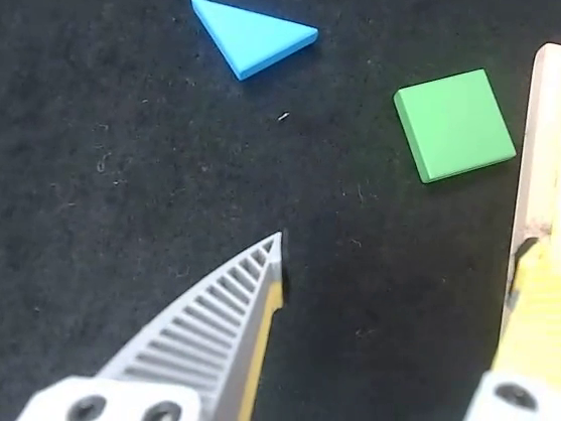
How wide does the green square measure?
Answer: roughly 3.6 cm
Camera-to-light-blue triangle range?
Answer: Close to 16.7 cm.
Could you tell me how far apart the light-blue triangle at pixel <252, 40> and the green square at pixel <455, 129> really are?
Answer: They're about 8.1 cm apart.
